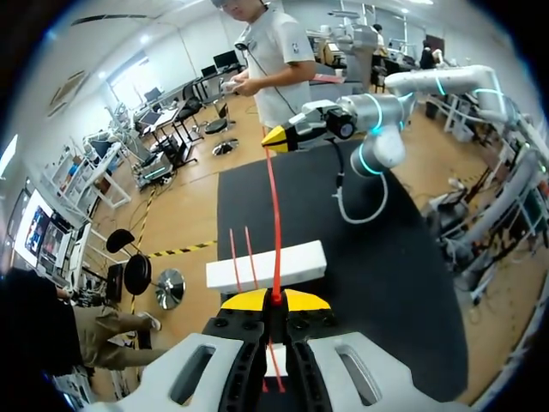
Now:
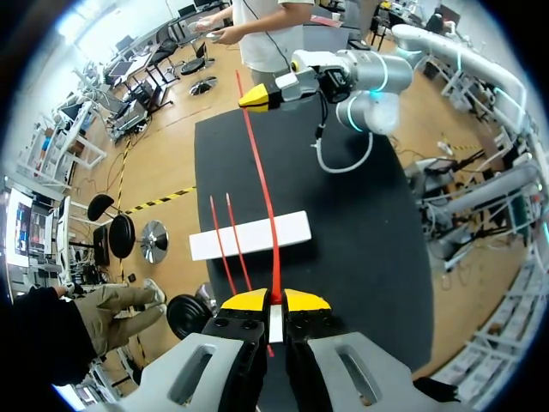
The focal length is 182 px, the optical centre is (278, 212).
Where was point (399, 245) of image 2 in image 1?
[419, 273]
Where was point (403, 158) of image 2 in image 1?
[418, 202]
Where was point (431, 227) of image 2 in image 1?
[452, 262]
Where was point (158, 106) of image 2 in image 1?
[183, 162]
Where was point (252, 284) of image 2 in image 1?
hidden
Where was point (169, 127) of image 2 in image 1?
[193, 183]
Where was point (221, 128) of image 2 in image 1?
[243, 176]
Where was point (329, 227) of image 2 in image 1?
[346, 261]
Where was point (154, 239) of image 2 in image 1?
[171, 286]
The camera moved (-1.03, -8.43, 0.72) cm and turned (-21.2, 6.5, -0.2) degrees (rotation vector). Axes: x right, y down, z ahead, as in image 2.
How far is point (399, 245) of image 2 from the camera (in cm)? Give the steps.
In image 1: (419, 273)
Lens distortion: too large to triangulate
Depth by eye ≈ 45.7 cm
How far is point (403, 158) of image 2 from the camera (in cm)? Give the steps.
In image 1: (418, 202)
Lens distortion: too large to triangulate
Depth by eye ≈ 136.8 cm
